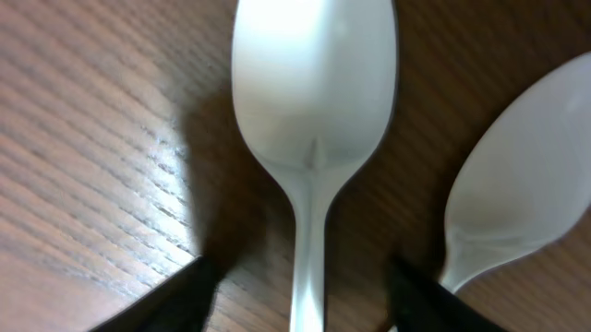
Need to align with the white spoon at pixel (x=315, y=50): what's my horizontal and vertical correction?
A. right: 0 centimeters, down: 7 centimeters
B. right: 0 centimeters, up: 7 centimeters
B. right: 0 centimeters, up: 7 centimeters
